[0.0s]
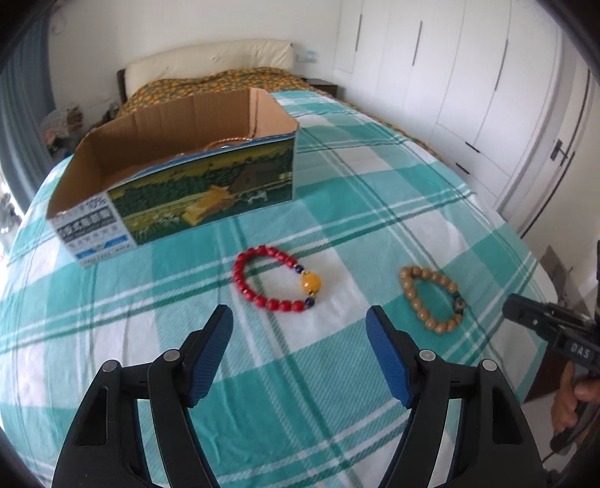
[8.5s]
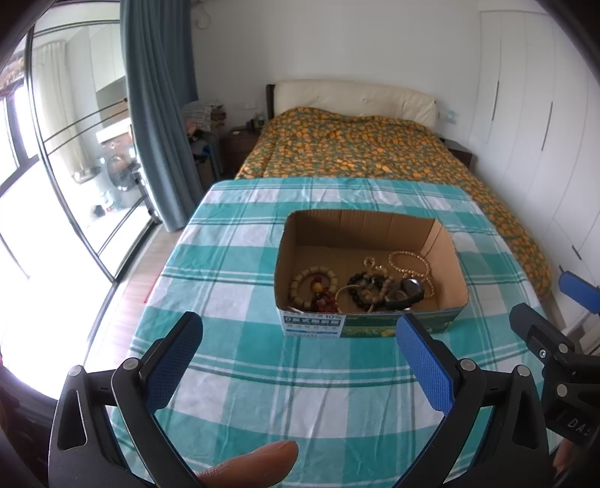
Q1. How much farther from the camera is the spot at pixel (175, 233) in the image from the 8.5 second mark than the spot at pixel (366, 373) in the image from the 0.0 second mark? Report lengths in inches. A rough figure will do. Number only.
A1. 63

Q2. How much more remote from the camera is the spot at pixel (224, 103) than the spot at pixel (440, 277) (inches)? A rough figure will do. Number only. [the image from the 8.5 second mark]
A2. 66

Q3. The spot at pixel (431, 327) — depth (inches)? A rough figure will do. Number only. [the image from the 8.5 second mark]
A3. 12

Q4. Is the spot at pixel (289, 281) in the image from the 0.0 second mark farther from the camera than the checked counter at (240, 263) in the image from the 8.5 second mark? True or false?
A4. False

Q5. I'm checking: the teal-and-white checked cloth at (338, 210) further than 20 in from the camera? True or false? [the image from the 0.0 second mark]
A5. False

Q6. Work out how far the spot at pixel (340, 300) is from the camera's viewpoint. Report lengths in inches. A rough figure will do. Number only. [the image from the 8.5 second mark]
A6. 15

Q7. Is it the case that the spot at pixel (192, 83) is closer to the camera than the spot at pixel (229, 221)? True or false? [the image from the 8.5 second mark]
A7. False

